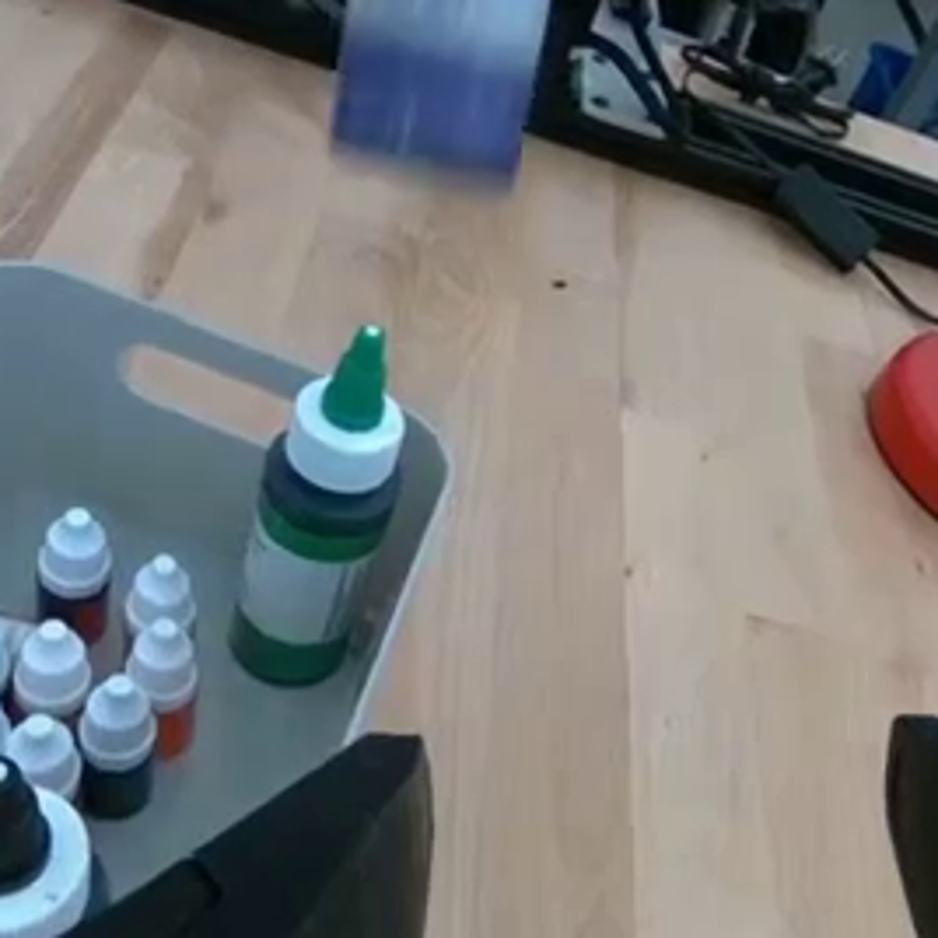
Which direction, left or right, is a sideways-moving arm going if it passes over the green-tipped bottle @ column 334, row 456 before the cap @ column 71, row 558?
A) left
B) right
A
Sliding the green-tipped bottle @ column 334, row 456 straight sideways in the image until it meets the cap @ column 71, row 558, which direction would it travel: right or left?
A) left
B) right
A
